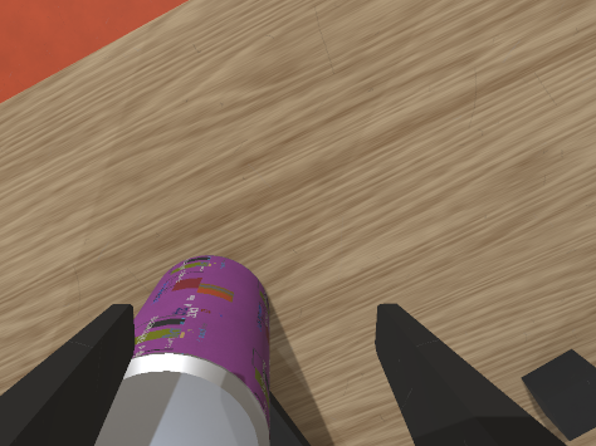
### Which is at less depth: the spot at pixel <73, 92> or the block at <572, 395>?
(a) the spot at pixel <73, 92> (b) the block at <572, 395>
a

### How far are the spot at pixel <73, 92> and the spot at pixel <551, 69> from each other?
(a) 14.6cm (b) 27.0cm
b

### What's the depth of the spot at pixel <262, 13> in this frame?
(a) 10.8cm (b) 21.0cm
b

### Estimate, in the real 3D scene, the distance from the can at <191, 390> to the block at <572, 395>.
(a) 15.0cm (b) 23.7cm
b

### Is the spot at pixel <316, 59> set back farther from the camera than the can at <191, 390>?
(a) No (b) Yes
b

